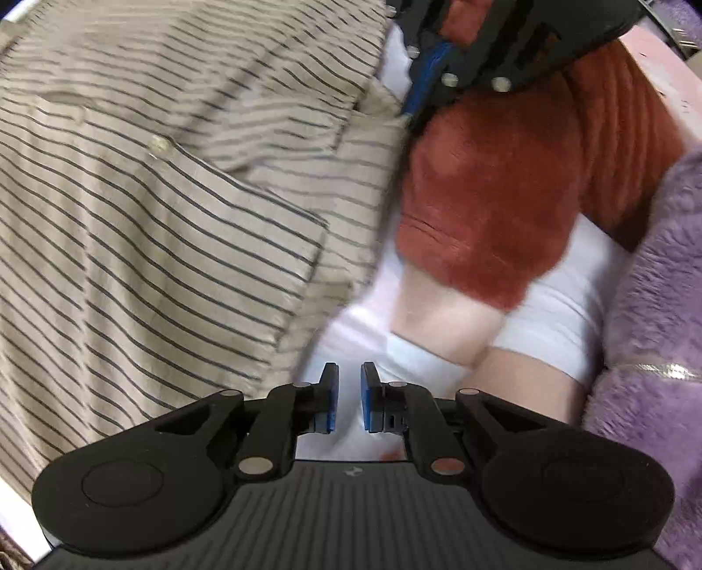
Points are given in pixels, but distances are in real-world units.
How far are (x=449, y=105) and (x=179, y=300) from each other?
0.612 feet

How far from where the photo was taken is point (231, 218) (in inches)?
7.18

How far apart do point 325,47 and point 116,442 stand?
278 mm

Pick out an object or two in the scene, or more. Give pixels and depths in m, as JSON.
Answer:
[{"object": "striped shirt", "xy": [153, 219], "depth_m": 0.168}, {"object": "pale button", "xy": [159, 144], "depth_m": 0.177}]

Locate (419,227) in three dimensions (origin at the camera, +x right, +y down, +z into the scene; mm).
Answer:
(37, -38, 180)

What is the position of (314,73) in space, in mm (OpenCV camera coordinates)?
(-28, -166, 205)

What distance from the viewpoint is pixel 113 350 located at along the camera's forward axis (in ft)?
0.490

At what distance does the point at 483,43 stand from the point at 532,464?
15.7cm

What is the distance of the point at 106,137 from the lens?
0.524 feet

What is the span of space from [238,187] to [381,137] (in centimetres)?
9.8

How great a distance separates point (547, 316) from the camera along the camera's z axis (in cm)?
17.1

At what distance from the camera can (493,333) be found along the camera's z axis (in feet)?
0.587

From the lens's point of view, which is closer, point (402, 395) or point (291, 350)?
point (402, 395)

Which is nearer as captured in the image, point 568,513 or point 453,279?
point 568,513

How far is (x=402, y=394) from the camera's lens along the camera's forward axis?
0.320ft

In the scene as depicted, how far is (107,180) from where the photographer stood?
0.158 meters

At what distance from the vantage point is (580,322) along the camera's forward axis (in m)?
0.167

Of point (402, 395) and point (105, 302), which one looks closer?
point (402, 395)
